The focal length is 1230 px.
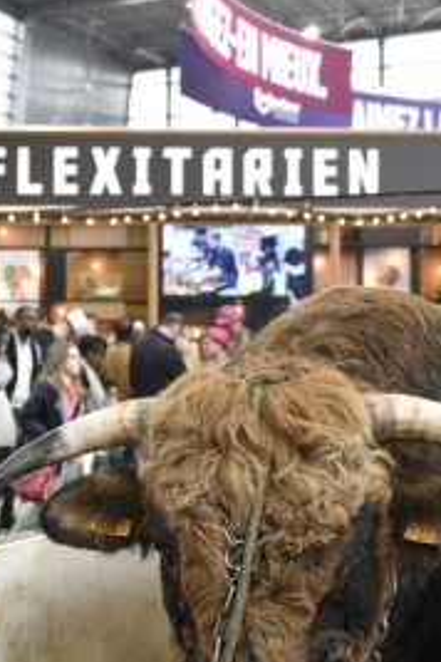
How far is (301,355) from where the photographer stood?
8.16ft

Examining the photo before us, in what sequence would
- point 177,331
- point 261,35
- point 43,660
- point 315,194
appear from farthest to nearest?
1. point 315,194
2. point 177,331
3. point 261,35
4. point 43,660

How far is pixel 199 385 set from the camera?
7.35 ft

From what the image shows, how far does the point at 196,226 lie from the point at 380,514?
540 inches

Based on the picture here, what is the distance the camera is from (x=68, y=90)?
98.5 ft

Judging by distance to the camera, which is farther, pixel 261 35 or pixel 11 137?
pixel 11 137

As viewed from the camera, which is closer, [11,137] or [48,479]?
[48,479]

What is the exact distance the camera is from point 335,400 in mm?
2146

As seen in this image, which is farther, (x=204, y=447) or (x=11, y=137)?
(x=11, y=137)

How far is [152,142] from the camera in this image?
49.0 feet

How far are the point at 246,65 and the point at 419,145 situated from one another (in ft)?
25.7

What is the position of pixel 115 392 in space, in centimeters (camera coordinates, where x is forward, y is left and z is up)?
(1028, 88, -52)

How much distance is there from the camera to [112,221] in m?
15.9

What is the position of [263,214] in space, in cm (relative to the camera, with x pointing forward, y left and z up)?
(1543, -55, 146)

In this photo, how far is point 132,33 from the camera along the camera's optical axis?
101ft

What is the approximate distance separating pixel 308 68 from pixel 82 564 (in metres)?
5.29

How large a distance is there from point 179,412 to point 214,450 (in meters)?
0.14

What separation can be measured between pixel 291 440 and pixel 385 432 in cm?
21

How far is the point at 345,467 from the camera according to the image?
6.74 ft

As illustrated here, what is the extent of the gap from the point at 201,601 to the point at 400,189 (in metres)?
13.0

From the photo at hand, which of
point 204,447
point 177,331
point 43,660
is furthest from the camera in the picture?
point 177,331

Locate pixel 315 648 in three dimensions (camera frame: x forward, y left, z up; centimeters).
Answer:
(194, -15, -50)

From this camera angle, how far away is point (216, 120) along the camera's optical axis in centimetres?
3192
